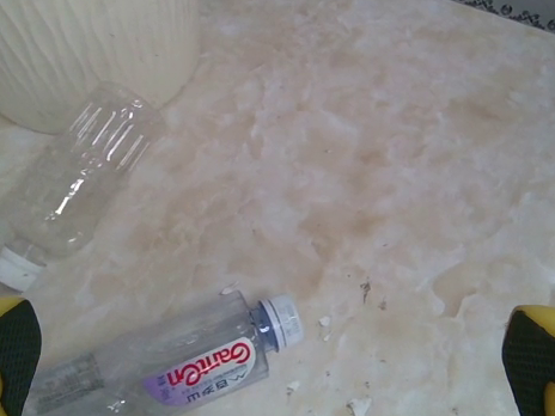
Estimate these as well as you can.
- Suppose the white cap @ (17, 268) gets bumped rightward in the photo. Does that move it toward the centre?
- yes
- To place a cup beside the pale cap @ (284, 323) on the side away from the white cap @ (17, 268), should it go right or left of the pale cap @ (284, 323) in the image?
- right
